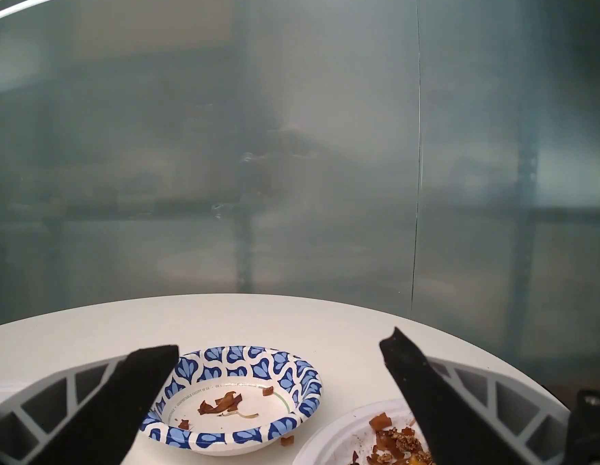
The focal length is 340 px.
camera depth of the spot at (201,34) (inches) = 32.1
the spot at (238,201) distance from lens (inches) = 33.4
the spot at (107,123) camera range (inches) = 33.3
the spot at (115,221) depth (from camera) (inches) = 34.2
Distance (the spot at (201,34), the spot at (238,201)) (inches) = 17.0
